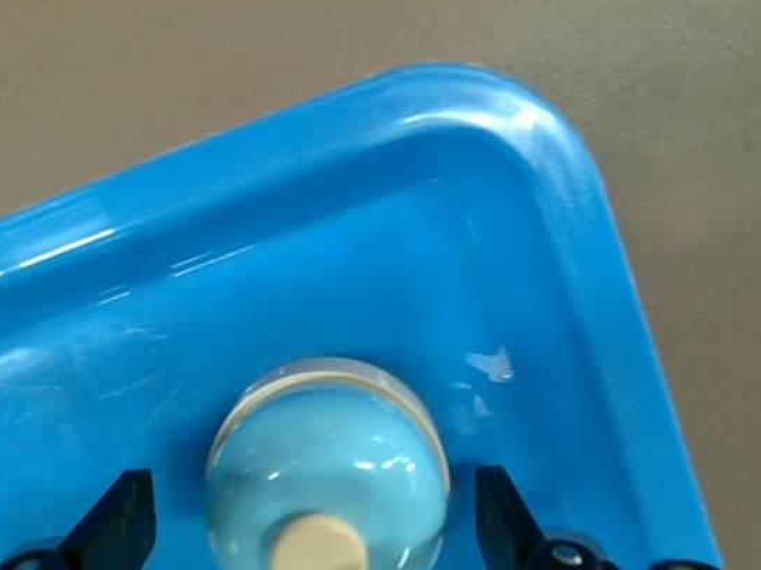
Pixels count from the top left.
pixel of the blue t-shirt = Not in view
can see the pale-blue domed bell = Yes
